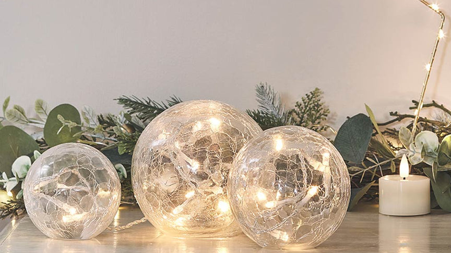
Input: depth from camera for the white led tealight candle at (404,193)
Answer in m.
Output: Around 1.481 m
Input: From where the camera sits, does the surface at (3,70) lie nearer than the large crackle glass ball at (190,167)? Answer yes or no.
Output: No
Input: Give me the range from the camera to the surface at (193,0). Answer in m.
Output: Around 1.631 m
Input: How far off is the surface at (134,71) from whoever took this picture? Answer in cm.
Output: Around 163.8 cm
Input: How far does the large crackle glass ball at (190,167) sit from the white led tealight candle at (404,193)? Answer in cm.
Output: Around 26.7 cm
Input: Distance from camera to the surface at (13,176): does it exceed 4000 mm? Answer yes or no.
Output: No
